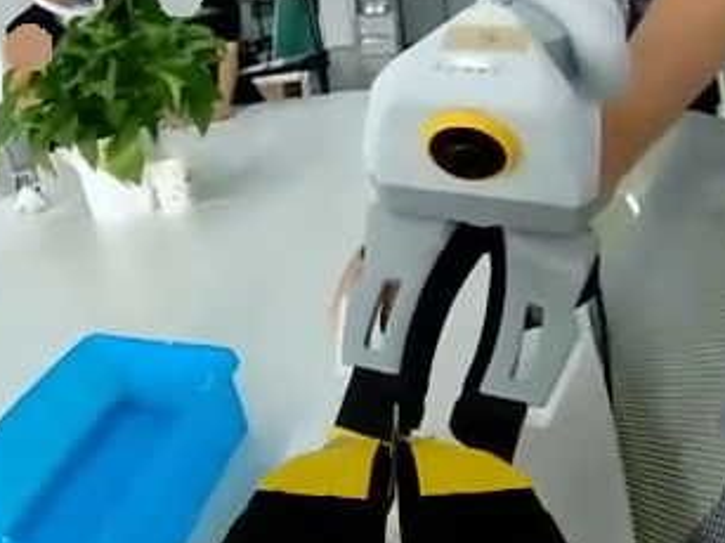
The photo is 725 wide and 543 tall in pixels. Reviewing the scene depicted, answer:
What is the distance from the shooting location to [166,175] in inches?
26.06

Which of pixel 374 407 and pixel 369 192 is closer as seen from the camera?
pixel 374 407

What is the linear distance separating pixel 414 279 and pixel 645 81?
0.528 feet

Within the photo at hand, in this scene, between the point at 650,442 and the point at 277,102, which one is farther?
the point at 277,102

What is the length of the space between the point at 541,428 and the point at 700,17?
24.5cm

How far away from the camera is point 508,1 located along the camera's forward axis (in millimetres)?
139

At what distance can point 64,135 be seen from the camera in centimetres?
54.6

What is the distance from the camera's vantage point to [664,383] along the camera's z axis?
24.5cm

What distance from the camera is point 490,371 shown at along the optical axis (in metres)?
0.150

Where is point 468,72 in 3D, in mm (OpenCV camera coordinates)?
(27, -52, 120)

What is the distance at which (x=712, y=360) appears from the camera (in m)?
0.220

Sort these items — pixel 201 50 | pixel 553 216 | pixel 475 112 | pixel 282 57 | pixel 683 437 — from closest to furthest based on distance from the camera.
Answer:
1. pixel 475 112
2. pixel 553 216
3. pixel 683 437
4. pixel 201 50
5. pixel 282 57

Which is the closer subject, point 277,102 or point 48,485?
point 48,485

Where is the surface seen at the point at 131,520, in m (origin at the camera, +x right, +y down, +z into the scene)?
(-0.096, 0.106, 0.174)

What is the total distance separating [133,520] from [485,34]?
22.2 cm

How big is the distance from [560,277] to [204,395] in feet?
0.590

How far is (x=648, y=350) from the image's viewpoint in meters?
0.269

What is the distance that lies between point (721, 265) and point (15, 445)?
0.413 metres

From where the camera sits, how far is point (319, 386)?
31.6 centimetres

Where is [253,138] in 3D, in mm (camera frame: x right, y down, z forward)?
(-263, -315, 1147)

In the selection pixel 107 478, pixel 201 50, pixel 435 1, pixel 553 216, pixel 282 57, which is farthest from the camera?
pixel 435 1

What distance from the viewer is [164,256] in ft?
1.788

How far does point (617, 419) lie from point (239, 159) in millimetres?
860
